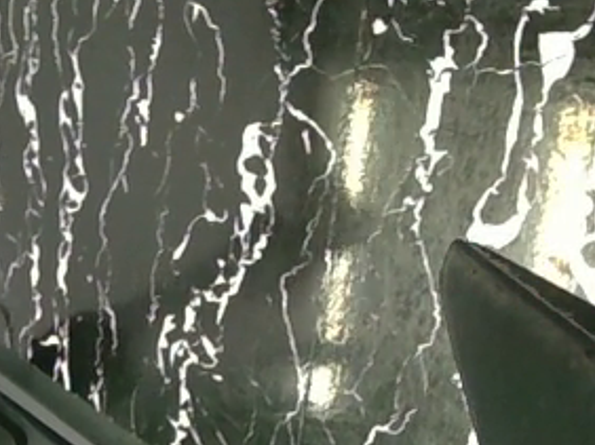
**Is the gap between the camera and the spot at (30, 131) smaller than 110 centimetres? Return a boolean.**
true

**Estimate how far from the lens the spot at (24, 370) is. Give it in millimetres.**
580 millimetres

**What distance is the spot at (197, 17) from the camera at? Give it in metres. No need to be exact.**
0.43 metres

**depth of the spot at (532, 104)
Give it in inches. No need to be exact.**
13 inches

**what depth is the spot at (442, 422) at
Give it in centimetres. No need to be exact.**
36 centimetres

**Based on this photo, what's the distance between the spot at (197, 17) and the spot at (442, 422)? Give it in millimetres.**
234 millimetres

